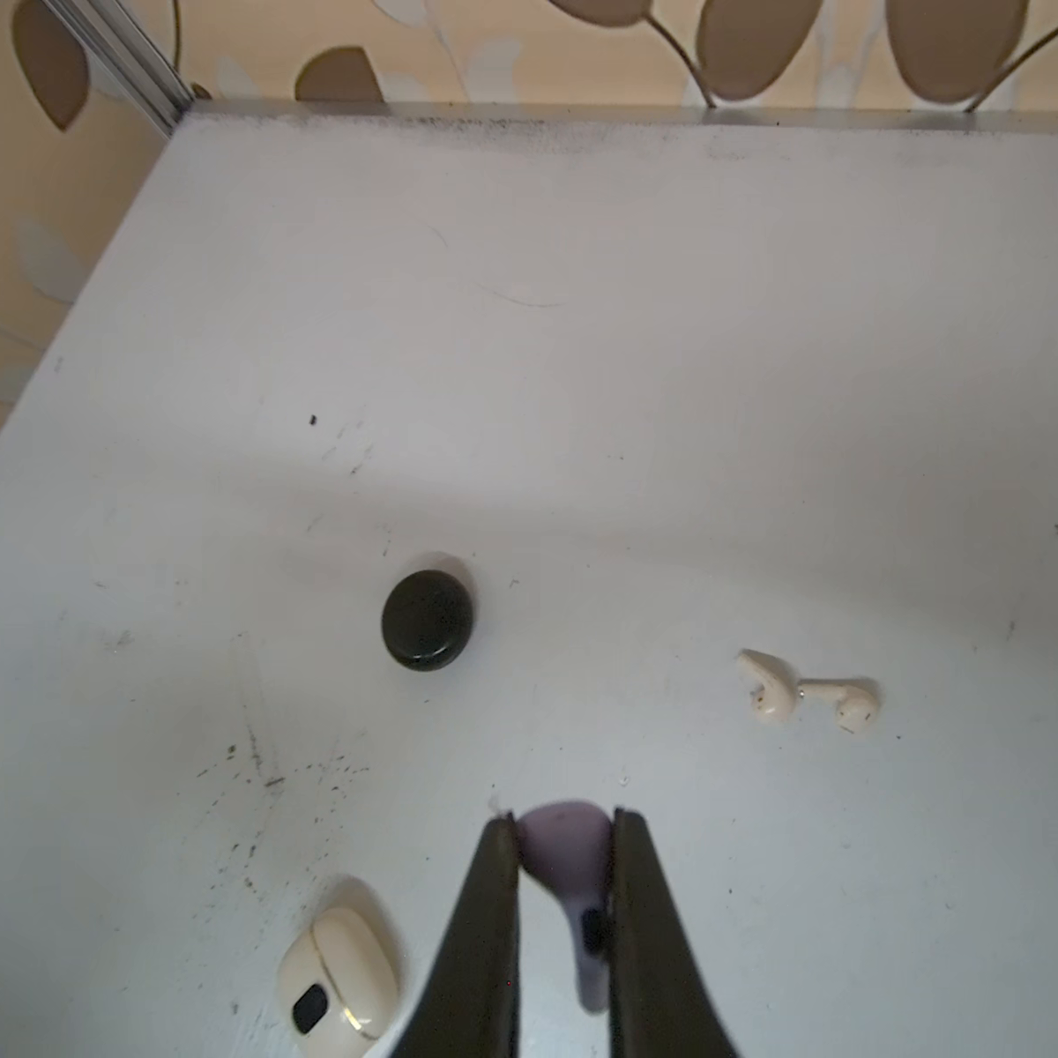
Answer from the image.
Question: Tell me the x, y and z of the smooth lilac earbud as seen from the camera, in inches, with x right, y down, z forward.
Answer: (0.0, 2.0, 3.7)

